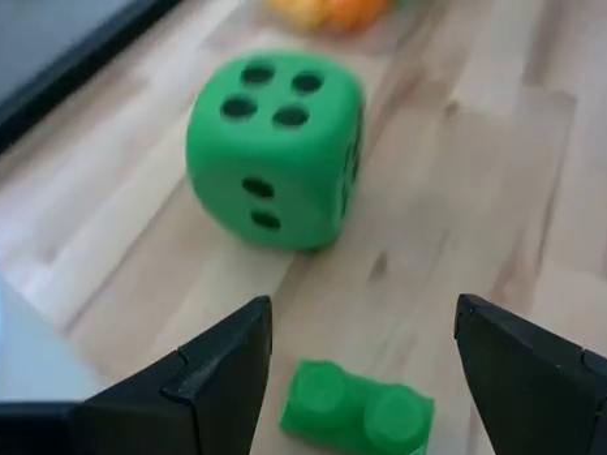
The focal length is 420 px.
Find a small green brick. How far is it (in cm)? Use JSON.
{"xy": [357, 407], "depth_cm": 17.2}
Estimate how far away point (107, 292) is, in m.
0.236
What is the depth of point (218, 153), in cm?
19.0
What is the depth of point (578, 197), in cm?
26.6
